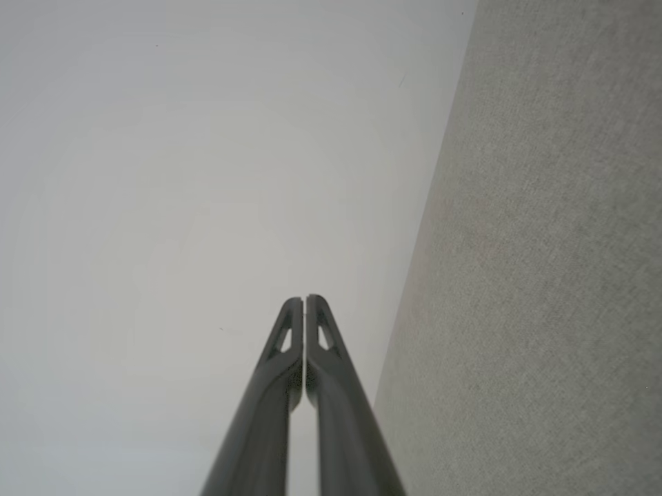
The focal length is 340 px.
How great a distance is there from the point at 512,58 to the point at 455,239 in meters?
0.142

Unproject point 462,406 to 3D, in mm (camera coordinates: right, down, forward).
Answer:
(106, 128, 284)

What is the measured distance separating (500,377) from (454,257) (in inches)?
4.31

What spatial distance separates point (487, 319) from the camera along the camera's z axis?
25.4 cm

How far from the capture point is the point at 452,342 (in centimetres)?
30.4

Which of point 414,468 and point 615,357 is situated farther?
point 414,468

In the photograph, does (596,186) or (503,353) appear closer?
(596,186)

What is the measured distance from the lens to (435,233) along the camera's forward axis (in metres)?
0.362

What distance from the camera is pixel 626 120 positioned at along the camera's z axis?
0.509 ft

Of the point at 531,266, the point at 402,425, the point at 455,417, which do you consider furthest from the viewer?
the point at 402,425

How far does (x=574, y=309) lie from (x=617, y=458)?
0.218 feet

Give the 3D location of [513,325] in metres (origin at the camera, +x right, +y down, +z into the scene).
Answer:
(0.115, 0.049, 0.226)

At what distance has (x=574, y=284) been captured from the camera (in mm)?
181

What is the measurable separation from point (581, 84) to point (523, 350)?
0.150 metres

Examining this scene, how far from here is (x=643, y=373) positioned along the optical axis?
0.478 ft

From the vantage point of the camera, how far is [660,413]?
0.139m

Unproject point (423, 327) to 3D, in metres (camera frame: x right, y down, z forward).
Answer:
(0.100, 0.087, 0.381)

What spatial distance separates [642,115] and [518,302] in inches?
4.58

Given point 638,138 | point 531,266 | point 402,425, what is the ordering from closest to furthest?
point 638,138 → point 531,266 → point 402,425

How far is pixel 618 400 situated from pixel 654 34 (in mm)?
154

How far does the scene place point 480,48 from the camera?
289 millimetres

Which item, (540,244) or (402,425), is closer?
(540,244)

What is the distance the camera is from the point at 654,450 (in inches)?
5.52
